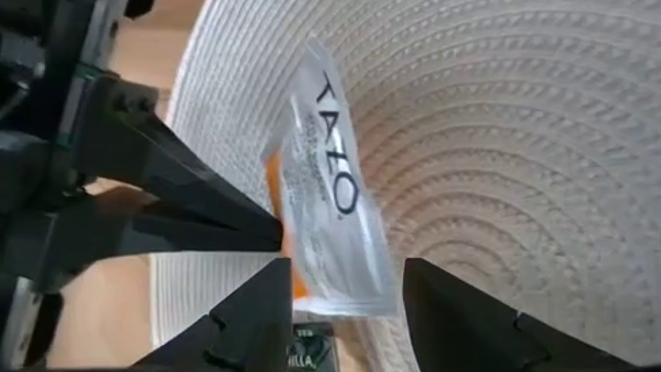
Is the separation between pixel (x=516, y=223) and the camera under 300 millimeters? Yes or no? yes
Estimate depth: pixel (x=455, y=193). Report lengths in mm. Maybe 121 millimeters.
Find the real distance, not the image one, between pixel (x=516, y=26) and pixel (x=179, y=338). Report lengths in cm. Around 10.6 centimeters.
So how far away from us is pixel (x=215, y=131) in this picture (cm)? Roughly 20.7 centimeters.
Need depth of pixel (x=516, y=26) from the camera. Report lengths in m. Somewhere near 0.114 meters.
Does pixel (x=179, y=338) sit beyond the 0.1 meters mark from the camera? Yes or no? no
